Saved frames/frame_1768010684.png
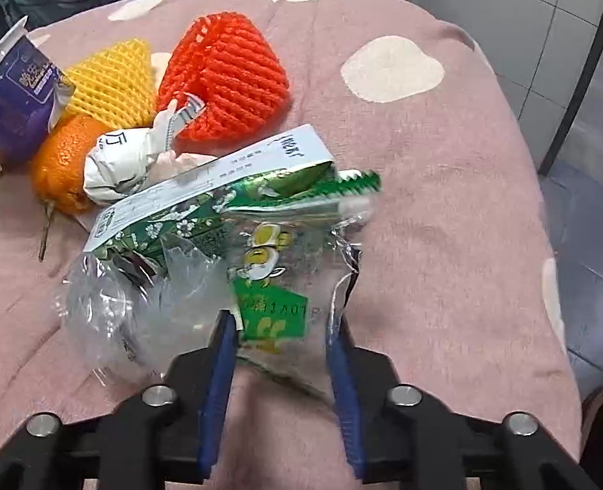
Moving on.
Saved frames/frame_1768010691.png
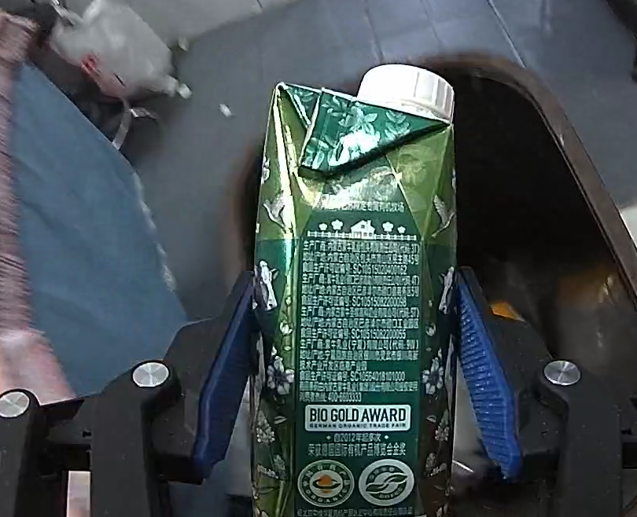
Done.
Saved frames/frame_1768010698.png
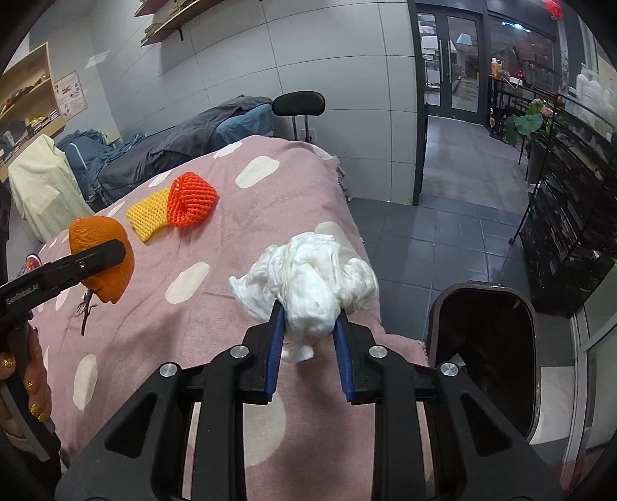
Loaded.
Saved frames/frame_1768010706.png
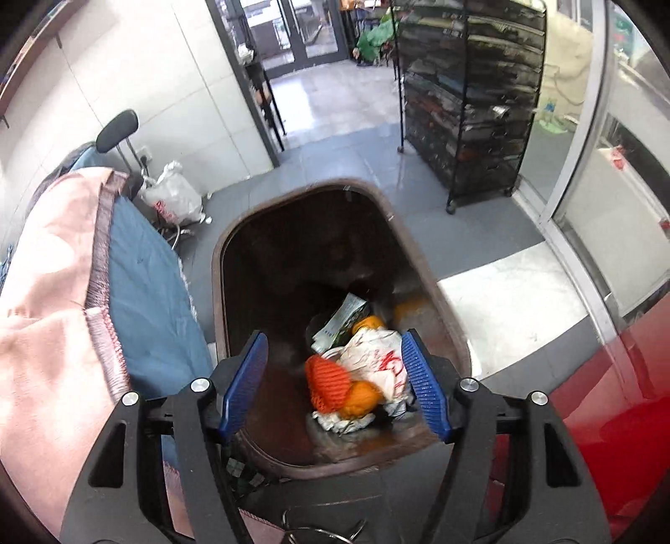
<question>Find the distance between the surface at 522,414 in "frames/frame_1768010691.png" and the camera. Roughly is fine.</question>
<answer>~7 centimetres</answer>
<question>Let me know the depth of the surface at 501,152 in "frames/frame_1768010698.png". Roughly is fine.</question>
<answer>~208 centimetres</answer>
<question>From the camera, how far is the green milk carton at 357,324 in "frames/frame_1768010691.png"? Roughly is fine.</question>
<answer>~10 centimetres</answer>
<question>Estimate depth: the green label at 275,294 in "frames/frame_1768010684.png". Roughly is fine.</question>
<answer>~11 centimetres</answer>
